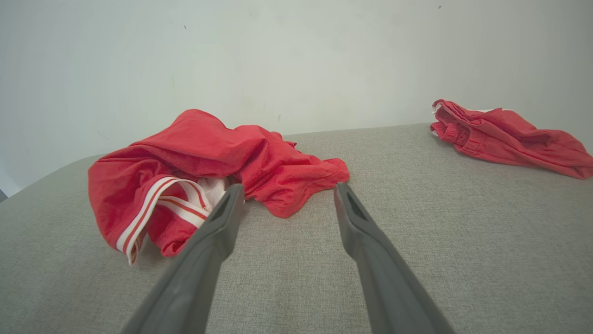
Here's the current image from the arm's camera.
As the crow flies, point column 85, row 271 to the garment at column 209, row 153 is 18.4 centimeters.
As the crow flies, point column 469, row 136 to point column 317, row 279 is 27.3 centimeters.
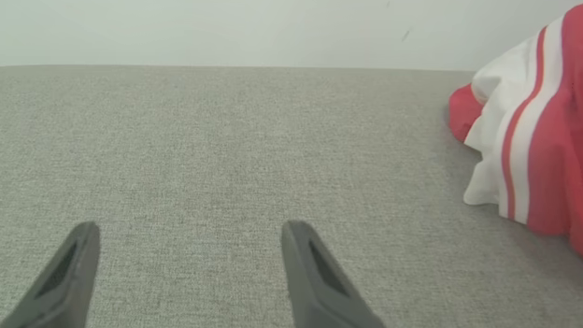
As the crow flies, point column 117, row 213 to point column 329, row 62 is 47.1 centimeters.
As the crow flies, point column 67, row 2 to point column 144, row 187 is 42.0 centimeters.
